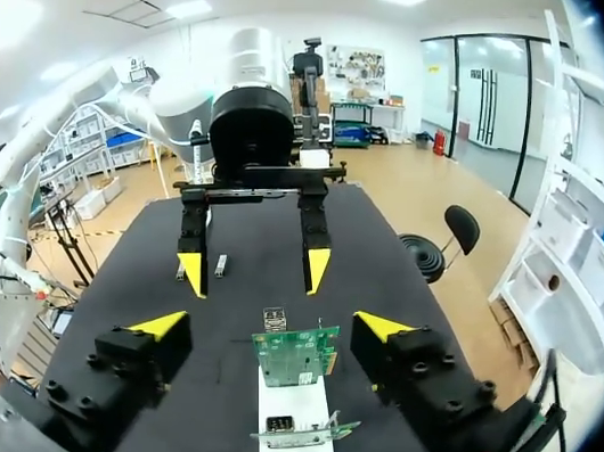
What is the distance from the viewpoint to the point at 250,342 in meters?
0.301

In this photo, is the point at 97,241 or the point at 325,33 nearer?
the point at 97,241

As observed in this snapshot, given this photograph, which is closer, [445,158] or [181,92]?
[181,92]

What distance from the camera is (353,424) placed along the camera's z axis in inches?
4.04

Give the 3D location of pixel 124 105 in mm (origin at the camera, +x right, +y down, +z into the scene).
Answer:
(-372, -267, 363)

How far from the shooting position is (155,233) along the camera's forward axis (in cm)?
51.9

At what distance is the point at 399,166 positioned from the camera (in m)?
2.992

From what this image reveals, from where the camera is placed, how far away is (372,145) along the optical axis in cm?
382.5

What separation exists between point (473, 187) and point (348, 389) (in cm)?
327.2

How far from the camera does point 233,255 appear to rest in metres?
0.457

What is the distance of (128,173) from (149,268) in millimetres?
4059

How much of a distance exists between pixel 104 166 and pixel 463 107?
232.17 inches

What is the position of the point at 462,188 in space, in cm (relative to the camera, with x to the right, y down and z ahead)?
(200.6, -47.2, 249.2)

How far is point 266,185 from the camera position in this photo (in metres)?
0.215

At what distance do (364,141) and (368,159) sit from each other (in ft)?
1.987

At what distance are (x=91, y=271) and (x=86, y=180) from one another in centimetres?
254.6

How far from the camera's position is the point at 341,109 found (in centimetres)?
357.2

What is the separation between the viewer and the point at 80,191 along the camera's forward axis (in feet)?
8.851

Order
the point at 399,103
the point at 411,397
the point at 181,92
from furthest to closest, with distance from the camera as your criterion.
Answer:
the point at 399,103 > the point at 181,92 > the point at 411,397

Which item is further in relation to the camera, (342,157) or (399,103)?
(399,103)

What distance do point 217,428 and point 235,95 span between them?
13.30 inches

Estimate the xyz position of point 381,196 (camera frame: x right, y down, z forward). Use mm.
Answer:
(782, -292, 2273)

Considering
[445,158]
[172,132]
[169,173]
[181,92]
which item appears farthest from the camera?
[445,158]
